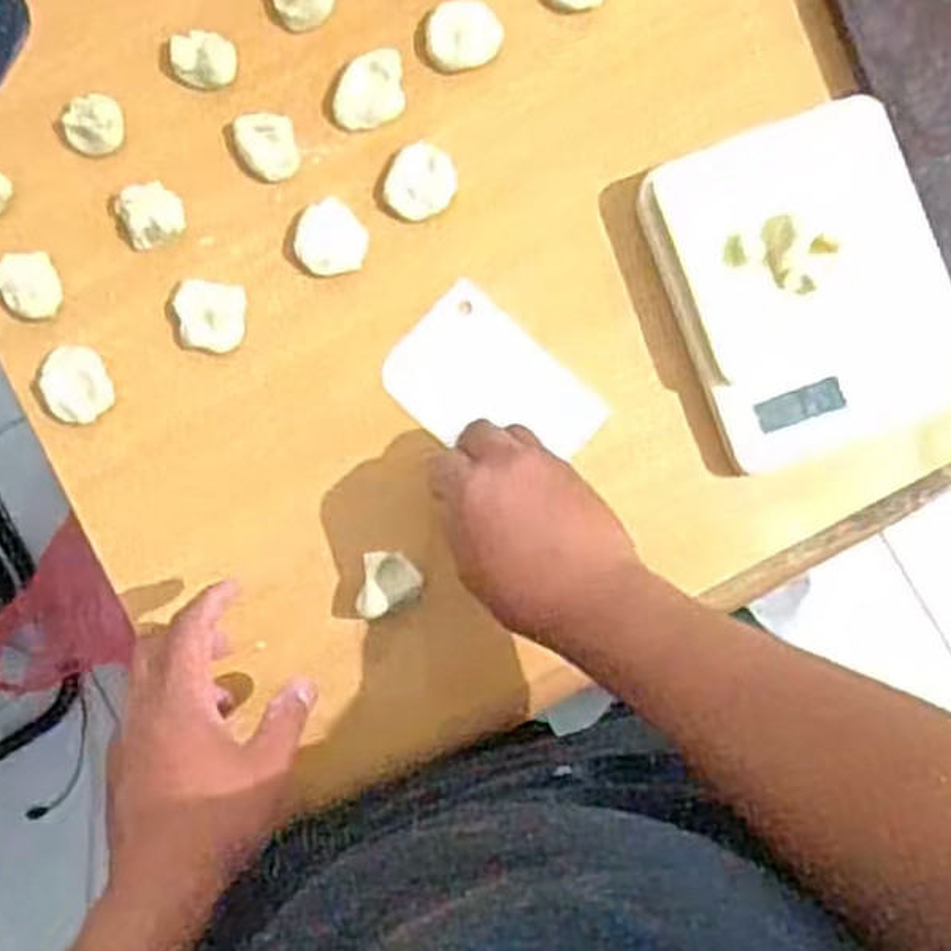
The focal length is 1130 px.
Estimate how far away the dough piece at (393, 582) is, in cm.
62.0
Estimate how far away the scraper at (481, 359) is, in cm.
64.0
